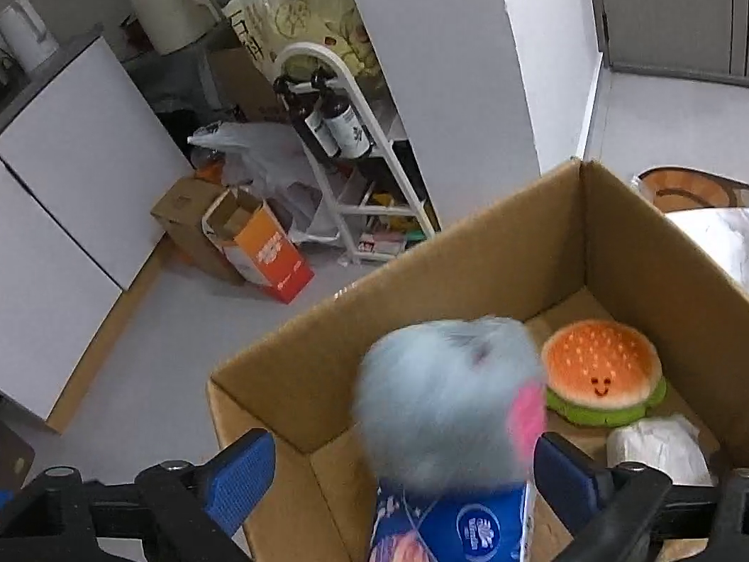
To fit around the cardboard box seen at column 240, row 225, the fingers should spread 6.1 inches.
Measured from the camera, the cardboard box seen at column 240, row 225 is 47.3 inches away.
